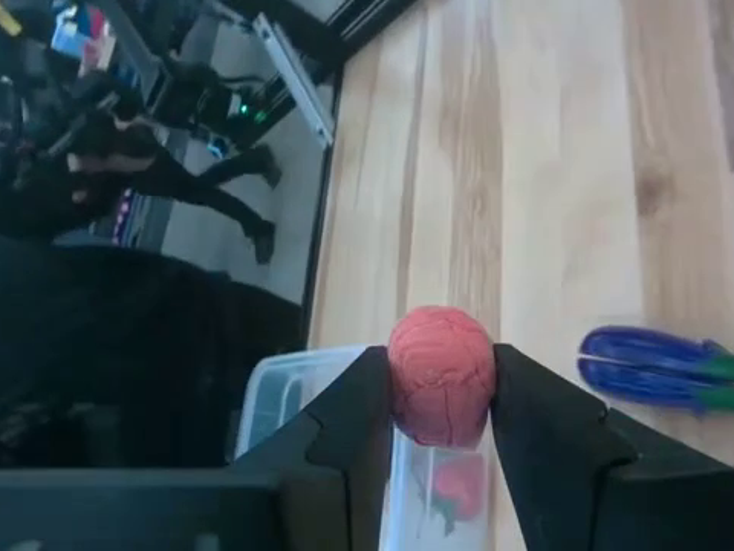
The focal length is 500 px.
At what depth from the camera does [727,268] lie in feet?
0.684

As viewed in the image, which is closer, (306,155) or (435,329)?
(435,329)

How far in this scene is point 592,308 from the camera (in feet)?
0.838

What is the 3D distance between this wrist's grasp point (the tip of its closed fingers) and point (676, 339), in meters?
0.146

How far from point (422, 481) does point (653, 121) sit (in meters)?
0.220

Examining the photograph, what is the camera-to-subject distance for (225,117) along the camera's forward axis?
29.36 inches

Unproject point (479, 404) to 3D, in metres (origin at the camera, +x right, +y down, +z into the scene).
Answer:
(0.022, 0.025, 0.095)

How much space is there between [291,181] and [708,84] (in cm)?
46.4

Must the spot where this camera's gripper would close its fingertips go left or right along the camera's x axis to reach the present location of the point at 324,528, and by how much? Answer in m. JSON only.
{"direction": "left", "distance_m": 0.021}

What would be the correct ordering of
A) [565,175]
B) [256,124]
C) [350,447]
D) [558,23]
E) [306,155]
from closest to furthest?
[350,447] → [565,175] → [558,23] → [306,155] → [256,124]

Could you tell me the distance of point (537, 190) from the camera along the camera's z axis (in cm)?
30.6

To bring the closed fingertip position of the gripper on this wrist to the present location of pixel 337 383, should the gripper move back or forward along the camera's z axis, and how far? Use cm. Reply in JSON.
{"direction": "back", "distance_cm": 2.3}

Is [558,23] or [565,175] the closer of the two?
[565,175]

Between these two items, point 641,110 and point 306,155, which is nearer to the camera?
point 641,110

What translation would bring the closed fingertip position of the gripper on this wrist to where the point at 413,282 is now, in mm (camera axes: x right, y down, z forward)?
(20, -14, 271)

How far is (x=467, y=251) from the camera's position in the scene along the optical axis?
0.342m

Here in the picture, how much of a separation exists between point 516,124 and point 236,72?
551 mm

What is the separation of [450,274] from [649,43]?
18.2cm

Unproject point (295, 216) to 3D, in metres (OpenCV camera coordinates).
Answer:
(-0.082, -0.068, 0.582)

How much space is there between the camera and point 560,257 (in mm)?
279

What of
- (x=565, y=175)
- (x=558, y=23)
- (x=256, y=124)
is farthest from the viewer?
(x=256, y=124)

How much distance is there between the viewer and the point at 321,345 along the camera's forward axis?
0.460m

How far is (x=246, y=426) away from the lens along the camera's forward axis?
1.167ft

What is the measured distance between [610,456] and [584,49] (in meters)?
0.316

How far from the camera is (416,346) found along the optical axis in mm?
98

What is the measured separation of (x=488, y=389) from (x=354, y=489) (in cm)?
4.2

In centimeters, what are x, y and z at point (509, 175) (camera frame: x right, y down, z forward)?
(9.6, -6.7, 32.9)
